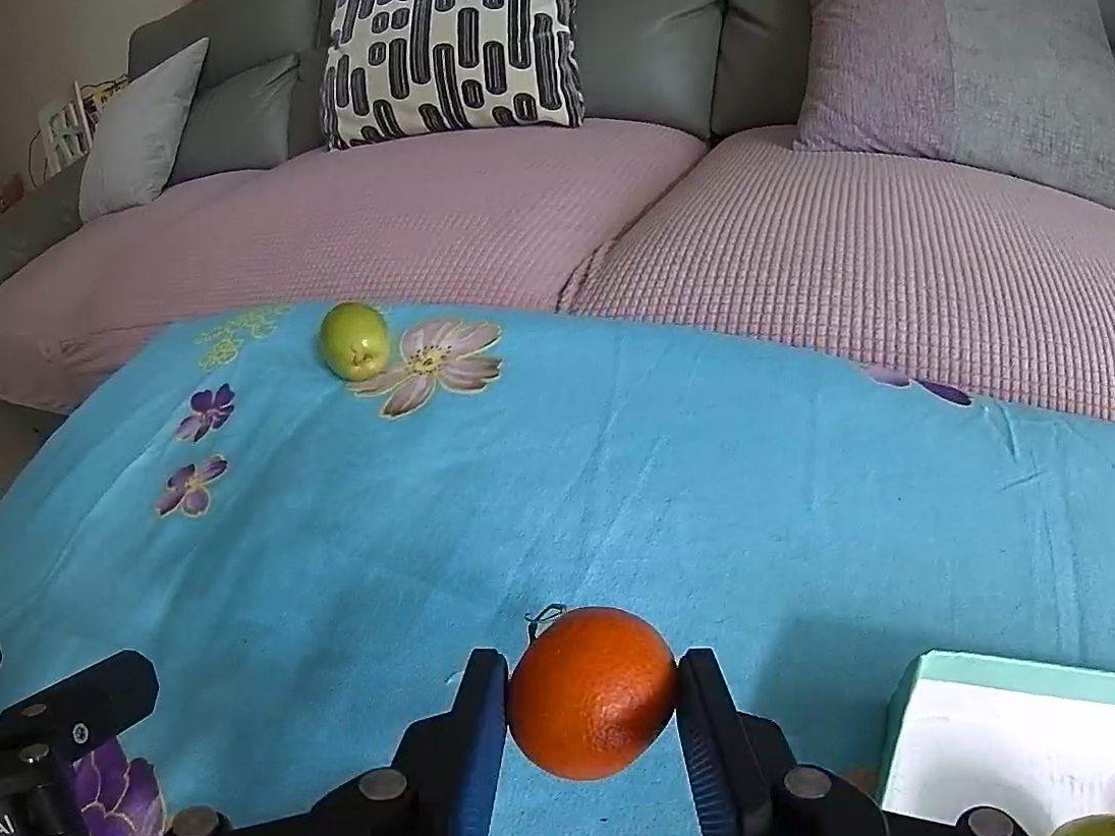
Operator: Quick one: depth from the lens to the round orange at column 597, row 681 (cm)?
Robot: 11.1 cm
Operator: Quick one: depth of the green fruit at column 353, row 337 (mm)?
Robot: 303 mm
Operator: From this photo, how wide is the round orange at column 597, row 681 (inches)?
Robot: 1.4 in
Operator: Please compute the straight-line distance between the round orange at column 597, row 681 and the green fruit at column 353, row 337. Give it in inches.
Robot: 10.2 in
